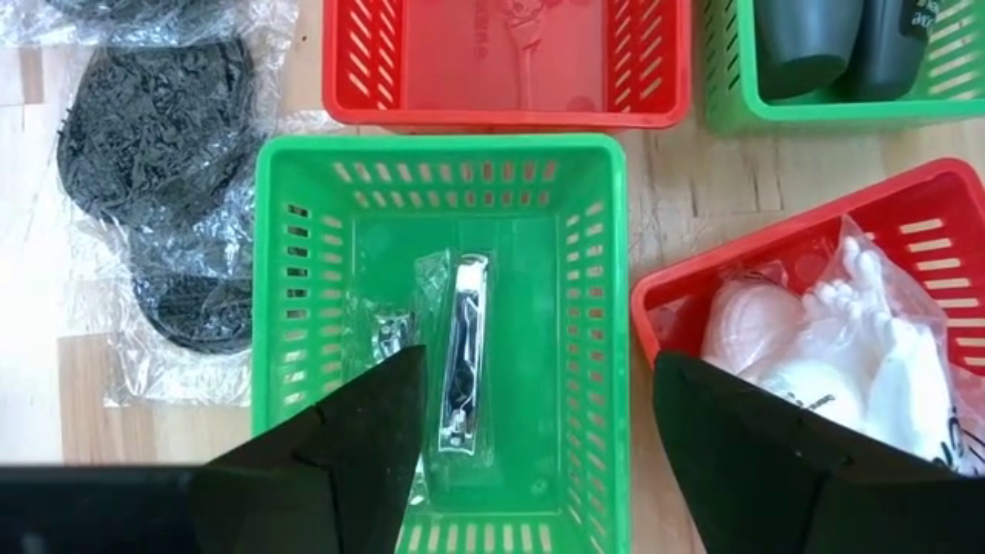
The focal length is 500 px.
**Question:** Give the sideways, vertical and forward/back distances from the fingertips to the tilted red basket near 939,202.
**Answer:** 0.13 m right, then 0.02 m up, then 0.06 m forward

